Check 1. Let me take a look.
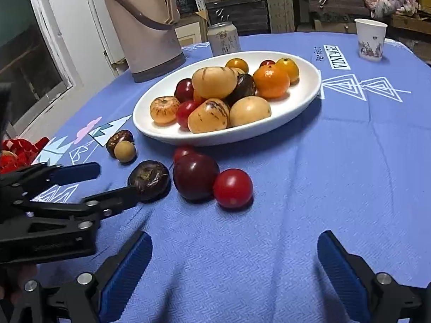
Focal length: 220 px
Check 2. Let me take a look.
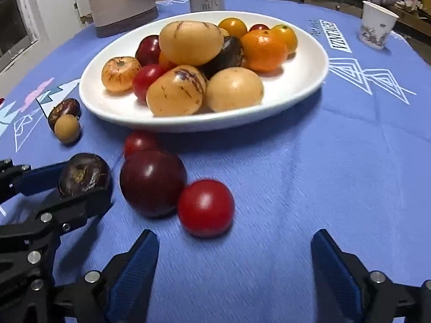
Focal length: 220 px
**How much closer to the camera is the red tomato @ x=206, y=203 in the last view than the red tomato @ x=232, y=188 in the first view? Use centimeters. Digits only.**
5.4

